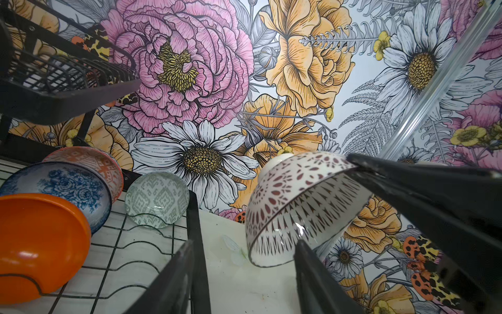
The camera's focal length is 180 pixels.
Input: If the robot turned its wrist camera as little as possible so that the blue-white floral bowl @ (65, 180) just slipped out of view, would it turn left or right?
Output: Right
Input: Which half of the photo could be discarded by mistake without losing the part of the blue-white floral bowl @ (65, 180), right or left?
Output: Right
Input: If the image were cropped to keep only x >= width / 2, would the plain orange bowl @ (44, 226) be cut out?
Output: Yes
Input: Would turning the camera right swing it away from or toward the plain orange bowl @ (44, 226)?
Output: Away from
